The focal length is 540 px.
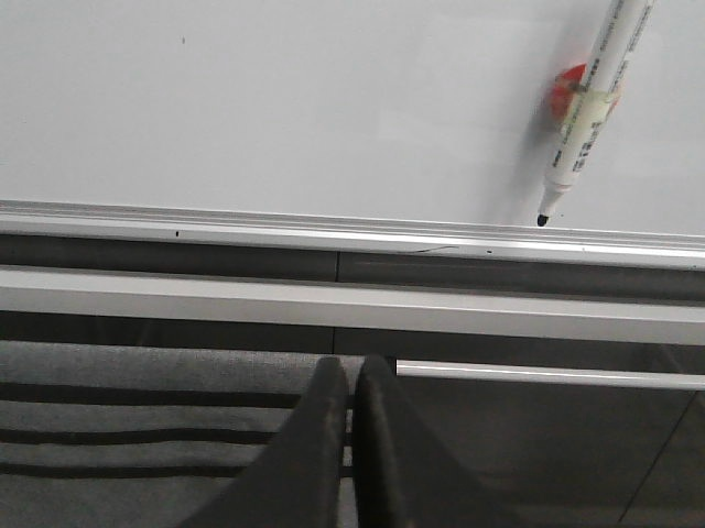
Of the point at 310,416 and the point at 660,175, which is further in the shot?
the point at 660,175

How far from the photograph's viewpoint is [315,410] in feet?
0.287

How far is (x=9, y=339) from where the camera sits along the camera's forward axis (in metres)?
0.345

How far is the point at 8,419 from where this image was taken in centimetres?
36.8

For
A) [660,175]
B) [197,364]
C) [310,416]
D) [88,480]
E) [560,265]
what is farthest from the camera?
[88,480]

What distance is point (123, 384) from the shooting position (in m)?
0.354

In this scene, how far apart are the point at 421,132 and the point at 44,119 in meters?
0.179

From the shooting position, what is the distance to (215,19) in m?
0.235

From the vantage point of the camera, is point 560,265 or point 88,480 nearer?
point 560,265

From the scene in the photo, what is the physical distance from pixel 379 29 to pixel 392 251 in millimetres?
114

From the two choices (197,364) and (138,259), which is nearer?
(138,259)

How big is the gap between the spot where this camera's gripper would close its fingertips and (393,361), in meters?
0.245

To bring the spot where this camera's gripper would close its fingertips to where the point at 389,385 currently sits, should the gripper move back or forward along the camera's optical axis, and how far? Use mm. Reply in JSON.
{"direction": "back", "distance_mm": 20}

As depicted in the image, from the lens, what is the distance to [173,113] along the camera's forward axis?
0.258 m

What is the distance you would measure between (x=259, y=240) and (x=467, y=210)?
0.112 meters

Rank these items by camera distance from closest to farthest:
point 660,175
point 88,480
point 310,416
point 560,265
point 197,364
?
point 310,416, point 660,175, point 560,265, point 197,364, point 88,480

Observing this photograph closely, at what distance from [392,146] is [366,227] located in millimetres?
48

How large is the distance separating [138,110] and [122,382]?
186 mm

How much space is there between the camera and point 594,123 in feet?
0.753

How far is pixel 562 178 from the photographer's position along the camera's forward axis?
0.244 m

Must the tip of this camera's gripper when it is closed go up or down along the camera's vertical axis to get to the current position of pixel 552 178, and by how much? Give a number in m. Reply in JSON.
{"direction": "up", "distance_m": 0.062}

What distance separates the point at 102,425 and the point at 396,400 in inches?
13.54

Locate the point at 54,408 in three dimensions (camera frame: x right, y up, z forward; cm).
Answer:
(-19.8, -11.1, 36.3)

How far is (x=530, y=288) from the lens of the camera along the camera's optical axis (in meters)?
0.325

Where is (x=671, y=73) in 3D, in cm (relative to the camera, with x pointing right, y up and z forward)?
(14.3, 7.6, 24.6)

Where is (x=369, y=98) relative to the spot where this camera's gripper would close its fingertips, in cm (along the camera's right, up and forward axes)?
(0.8, 10.0, 13.6)

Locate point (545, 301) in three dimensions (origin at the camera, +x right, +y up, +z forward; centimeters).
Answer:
(11.5, -3.6, 32.5)
